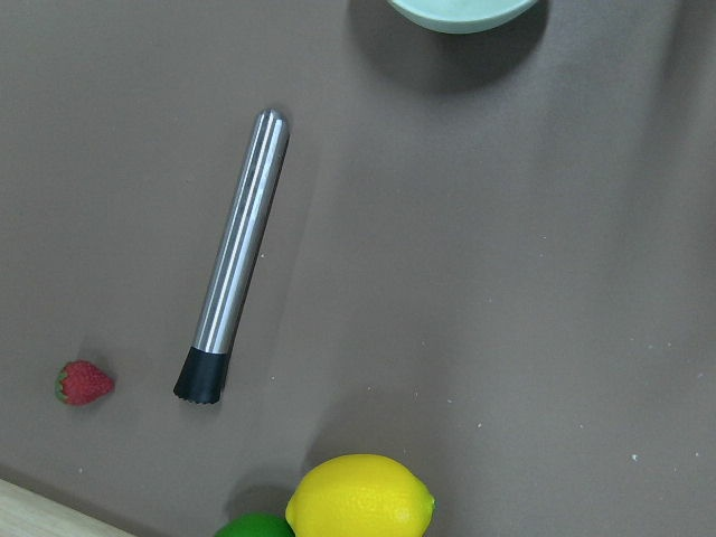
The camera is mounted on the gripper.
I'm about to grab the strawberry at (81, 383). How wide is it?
Approximately 3.1 cm
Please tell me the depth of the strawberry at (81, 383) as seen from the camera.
Approximately 36.7 cm
